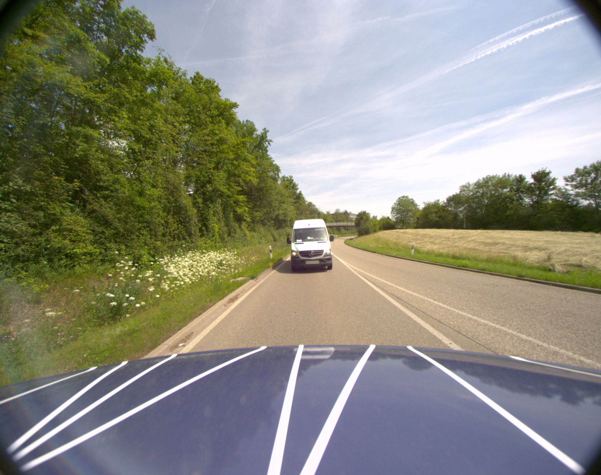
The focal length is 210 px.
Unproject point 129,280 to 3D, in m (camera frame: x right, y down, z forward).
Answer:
(-5.08, 1.19, 6.23)

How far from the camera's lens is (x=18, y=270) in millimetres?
5053

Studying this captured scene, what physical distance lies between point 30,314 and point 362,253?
20058mm

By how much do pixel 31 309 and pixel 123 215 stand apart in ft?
12.3

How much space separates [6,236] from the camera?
469 cm

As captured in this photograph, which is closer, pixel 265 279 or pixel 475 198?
pixel 265 279

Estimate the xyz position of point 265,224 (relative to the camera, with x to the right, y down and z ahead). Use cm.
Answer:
(-531, -220, 3120)

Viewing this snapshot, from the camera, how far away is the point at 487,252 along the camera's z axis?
1359 centimetres

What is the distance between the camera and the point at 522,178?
132 feet

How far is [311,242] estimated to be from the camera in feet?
34.6

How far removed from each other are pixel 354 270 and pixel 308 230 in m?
3.03

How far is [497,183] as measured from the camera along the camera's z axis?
4242 cm

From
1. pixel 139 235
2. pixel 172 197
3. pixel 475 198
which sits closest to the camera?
pixel 139 235

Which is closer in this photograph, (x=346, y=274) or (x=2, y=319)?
(x=2, y=319)

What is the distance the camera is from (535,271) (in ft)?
28.0

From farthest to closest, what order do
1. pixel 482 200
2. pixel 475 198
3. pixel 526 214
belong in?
pixel 475 198, pixel 482 200, pixel 526 214

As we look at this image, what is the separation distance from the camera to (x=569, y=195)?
108 ft

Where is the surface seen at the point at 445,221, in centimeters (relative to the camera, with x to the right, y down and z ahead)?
(4073, -517, 5988)

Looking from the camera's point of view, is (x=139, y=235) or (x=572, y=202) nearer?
(x=139, y=235)

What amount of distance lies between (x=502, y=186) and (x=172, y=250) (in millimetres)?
56677

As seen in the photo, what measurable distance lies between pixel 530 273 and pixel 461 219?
55.5 m

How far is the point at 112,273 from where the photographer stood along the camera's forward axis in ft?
22.0

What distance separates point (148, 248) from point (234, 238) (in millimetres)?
9028
